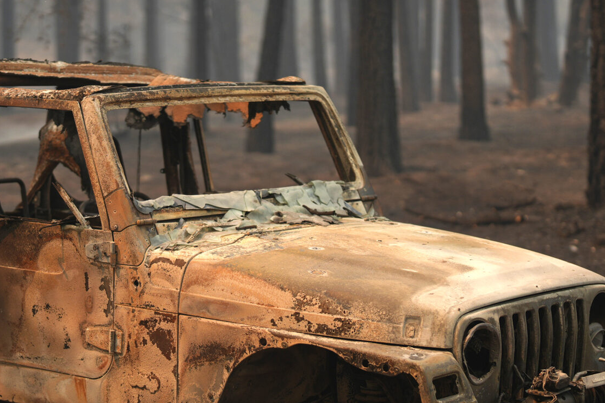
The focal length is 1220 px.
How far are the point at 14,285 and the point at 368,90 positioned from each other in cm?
1335

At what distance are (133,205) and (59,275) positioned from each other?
54cm

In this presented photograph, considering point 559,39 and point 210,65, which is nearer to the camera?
point 210,65

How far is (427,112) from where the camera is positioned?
106 feet

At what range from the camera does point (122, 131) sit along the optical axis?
82.8ft

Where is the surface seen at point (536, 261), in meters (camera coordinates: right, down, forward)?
(1.10, 0.28, 5.84)

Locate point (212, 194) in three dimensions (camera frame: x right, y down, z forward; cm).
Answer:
(-46, -4, 616)

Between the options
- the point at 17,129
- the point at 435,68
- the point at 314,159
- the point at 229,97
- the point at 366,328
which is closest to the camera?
the point at 366,328

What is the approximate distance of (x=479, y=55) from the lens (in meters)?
23.4

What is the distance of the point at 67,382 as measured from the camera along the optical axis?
581 centimetres

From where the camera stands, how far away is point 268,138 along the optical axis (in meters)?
22.8

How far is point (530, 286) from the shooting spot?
5472 millimetres

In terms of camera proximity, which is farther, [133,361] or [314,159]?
[314,159]

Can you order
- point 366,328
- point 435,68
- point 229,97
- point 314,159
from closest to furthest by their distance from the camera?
point 366,328 < point 229,97 < point 314,159 < point 435,68

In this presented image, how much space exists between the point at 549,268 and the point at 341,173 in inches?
60.8

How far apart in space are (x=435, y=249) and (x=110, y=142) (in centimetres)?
162

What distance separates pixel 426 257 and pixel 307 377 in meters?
0.77

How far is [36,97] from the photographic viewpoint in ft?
19.6

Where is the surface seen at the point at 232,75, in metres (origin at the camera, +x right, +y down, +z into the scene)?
(-2.27, -4.08, 39.53)

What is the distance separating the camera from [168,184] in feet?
22.7

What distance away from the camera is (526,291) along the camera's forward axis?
5410mm

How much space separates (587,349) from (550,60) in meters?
39.2

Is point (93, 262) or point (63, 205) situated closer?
point (93, 262)
